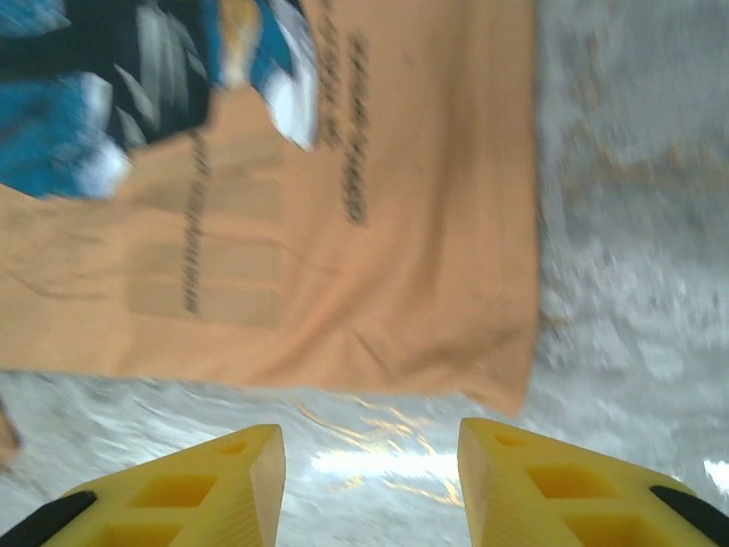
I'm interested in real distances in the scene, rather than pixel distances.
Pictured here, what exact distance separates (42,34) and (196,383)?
0.218m

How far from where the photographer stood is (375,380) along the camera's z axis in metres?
0.203

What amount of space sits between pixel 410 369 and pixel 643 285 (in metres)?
0.096

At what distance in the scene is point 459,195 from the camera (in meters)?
0.179

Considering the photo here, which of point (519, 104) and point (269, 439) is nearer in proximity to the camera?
point (269, 439)

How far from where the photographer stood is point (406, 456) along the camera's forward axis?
7.95 inches

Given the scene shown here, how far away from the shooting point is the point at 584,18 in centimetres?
15.6

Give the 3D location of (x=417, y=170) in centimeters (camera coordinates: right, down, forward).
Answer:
(2.1, -4.3, 18.4)

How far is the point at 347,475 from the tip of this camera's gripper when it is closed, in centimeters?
13.7

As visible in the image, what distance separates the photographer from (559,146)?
0.164 metres

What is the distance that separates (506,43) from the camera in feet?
0.546

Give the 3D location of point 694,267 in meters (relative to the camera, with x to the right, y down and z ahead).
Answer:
(0.114, -0.002, 0.153)

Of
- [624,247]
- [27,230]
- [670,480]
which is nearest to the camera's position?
[670,480]

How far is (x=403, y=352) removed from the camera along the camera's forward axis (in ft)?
0.644

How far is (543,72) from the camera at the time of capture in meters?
0.163

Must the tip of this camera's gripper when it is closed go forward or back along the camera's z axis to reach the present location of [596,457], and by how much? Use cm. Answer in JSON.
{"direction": "back", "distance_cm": 2.1}

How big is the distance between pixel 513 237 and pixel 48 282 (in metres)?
0.279

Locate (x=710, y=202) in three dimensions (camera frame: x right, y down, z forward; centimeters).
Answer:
(11.7, -2.4, 14.9)

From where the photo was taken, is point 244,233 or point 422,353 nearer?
point 422,353

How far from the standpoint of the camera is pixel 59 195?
0.264m

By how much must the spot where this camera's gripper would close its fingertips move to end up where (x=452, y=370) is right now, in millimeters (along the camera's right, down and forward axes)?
(36, 6, 96)

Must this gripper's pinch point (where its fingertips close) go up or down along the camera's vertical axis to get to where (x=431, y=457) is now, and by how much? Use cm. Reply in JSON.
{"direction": "down", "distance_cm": 4.6}

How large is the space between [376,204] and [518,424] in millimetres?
109

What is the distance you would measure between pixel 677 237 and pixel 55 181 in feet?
1.043

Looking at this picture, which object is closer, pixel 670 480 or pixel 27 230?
pixel 670 480

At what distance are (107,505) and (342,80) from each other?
17.6cm

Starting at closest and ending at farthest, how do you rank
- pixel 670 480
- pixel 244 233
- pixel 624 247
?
pixel 670 480, pixel 624 247, pixel 244 233
